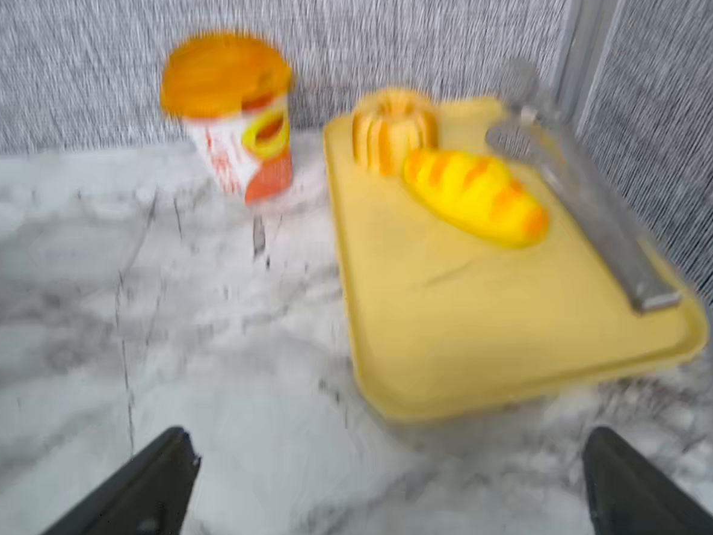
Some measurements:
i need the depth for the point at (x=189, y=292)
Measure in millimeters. 310
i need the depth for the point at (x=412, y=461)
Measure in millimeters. 217
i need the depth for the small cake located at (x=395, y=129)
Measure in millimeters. 342
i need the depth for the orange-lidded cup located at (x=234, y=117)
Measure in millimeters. 292
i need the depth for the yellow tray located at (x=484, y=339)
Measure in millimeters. 257
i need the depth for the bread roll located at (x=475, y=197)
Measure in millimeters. 300
